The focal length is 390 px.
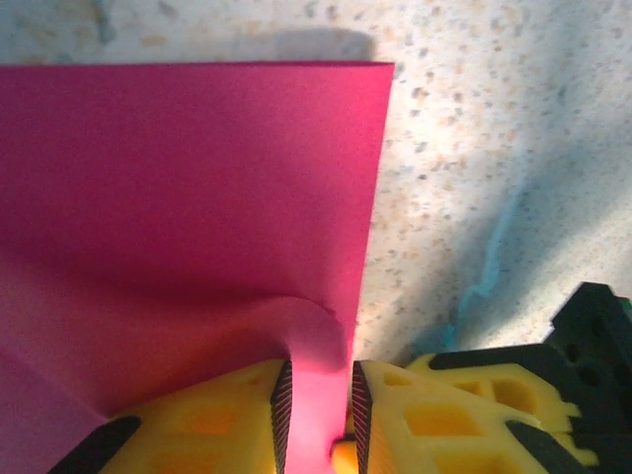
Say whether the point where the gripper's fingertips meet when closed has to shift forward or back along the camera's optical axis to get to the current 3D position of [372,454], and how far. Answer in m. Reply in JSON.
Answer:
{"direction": "back", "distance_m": 0.029}

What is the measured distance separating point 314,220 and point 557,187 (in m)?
0.126

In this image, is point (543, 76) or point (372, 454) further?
point (543, 76)

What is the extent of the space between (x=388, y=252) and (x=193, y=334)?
0.175ft

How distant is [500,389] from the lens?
0.115 metres

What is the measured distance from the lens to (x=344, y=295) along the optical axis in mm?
92

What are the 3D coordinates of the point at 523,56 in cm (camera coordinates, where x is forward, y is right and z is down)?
(10.1, 5.5, -4.8)

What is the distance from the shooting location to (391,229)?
9.7 centimetres

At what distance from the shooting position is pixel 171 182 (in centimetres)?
5.6

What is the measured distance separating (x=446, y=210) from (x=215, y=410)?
79 mm

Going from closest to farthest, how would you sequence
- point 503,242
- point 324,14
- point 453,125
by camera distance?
point 324,14, point 453,125, point 503,242

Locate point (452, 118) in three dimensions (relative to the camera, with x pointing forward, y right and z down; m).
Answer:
(0.094, 0.033, -0.029)

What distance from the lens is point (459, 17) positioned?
81 mm

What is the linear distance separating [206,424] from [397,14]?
81 mm

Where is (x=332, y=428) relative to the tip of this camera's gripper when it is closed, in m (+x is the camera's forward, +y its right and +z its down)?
(0.019, 0.003, 0.022)

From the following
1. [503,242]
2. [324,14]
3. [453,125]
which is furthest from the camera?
[503,242]

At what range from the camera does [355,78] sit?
0.068m

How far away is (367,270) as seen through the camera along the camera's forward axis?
0.321ft

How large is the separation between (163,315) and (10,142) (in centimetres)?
3.2

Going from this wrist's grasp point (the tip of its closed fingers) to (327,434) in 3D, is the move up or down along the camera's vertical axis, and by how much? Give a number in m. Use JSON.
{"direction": "down", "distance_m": 0.023}

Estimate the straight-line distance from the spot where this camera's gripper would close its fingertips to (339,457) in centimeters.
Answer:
3.9

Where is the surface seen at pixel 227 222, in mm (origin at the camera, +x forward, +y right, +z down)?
(64, -15, -2)

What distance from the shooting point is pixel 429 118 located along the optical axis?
0.289ft

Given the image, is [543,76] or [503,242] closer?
[543,76]

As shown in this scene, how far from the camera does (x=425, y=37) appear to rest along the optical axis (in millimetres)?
77

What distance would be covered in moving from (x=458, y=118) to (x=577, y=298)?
82 mm

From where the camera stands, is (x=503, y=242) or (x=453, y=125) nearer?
(x=453, y=125)
